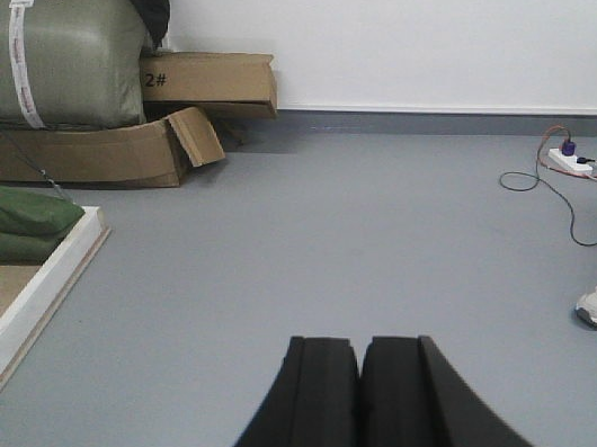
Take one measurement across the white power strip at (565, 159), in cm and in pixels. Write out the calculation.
Real span ≈ 19.8 cm
Endpoints: (549, 152), (590, 172)
Span in pixels = √((590 − 549)² + (172 − 152)²) = 46 px
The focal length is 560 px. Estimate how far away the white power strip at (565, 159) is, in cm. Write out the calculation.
Depth = focal length × real span / span in pixels = 560 × 19.8 / 46 = 241.0 cm
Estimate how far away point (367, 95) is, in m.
2.496
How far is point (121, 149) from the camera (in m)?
1.970
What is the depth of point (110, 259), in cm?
171.3
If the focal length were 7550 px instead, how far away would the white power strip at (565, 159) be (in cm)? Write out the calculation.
Depth = focal length × real span / span in pixels = 7550 × 19.8 / 46 = 3249.8 cm
